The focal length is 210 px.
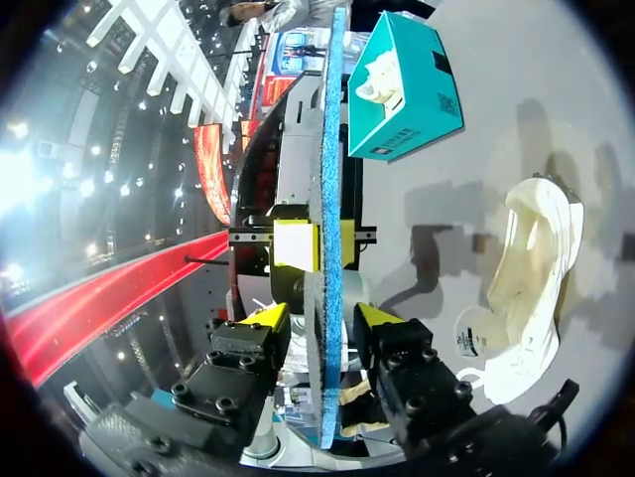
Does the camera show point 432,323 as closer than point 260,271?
Yes

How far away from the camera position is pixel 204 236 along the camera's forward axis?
5.882 m

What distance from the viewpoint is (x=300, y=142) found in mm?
2497

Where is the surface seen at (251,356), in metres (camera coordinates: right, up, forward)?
(-0.030, -0.053, 0.073)

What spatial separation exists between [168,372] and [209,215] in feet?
18.105

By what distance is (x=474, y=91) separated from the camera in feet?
0.814

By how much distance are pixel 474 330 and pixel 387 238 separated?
1.763 ft

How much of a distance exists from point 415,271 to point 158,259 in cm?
623.3

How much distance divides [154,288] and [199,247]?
2027 millimetres

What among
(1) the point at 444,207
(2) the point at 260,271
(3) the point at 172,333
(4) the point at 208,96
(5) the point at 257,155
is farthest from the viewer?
(4) the point at 208,96

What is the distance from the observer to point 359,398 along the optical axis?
1.543 metres

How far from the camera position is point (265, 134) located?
2.409m

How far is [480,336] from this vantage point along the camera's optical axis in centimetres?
14.5

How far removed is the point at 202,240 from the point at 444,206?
22.150 feet

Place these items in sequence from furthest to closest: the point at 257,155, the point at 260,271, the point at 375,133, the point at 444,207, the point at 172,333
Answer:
the point at 172,333 > the point at 260,271 > the point at 257,155 > the point at 375,133 > the point at 444,207

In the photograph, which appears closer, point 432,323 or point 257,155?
point 432,323

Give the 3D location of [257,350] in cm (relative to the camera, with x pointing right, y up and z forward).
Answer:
(-2.7, -5.0, 7.3)

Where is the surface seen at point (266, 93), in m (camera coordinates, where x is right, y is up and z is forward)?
(-1.813, 4.363, 5.652)

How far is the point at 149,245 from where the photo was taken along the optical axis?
4256 mm

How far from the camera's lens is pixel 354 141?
0.638 meters

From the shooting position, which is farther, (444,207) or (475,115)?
(444,207)

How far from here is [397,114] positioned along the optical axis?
0.317m

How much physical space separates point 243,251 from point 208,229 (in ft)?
13.492
